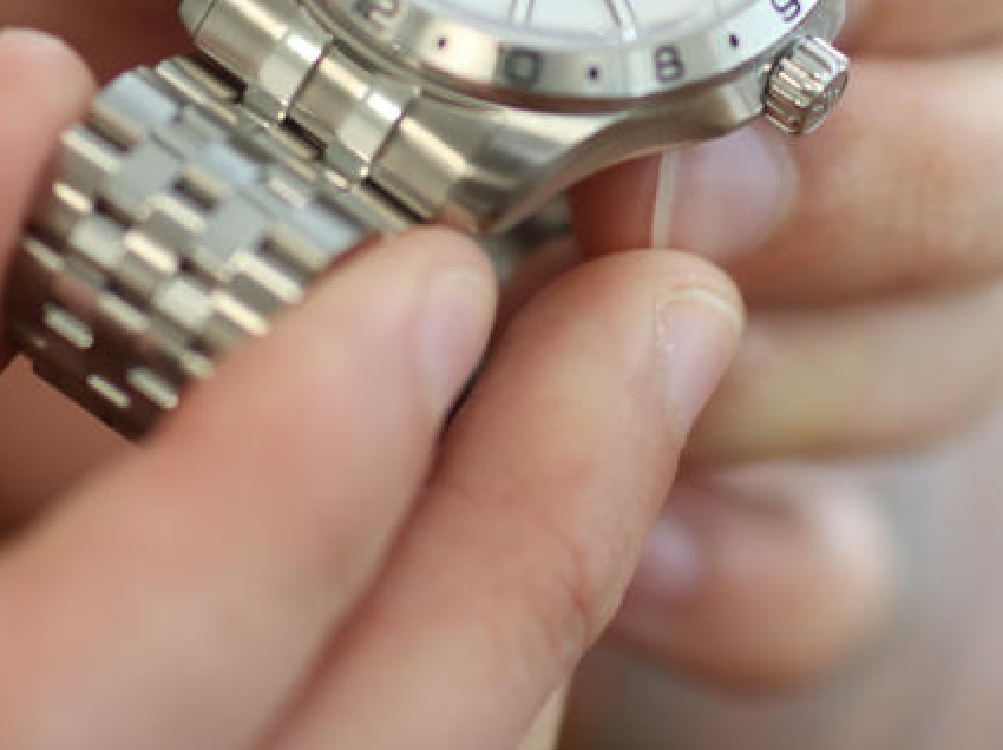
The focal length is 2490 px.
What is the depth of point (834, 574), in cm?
22.3
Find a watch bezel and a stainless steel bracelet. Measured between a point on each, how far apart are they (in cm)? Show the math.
Watch bezel: at (482, 41), depth ~ 16.3 cm
Stainless steel bracelet: at (178, 237), depth ~ 15.5 cm
Gap in the image plane ~ 2.2 cm
Depth gap = 16.3 - 15.5 = 0.8 cm
Total distance = sqrt(gap in the image plane**2 + depth gap**2) = sqrt(2.2**2 + 0.8**2) = 2.3 cm
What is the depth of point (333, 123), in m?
0.166
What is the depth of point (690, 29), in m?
0.167
